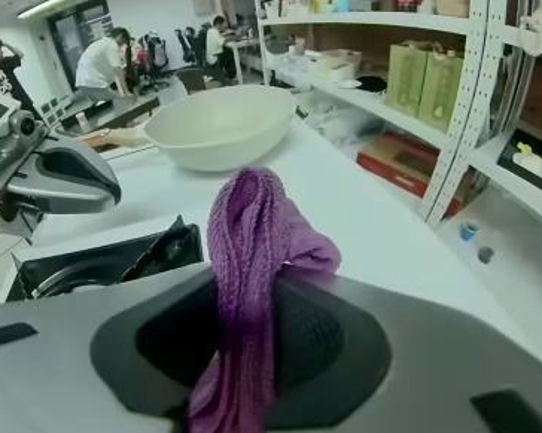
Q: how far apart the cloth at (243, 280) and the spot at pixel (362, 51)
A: Approx. 216.4 centimeters
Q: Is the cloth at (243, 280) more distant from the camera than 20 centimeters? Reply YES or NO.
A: NO
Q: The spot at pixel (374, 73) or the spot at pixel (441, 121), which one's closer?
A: The spot at pixel (441, 121)
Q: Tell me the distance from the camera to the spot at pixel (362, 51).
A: Approx. 153.6 centimeters
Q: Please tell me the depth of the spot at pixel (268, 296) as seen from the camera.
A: Approx. 9.7 centimeters
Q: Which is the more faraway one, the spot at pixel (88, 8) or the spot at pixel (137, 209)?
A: The spot at pixel (88, 8)
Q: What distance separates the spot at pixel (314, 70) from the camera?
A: Approx. 129.9 centimeters
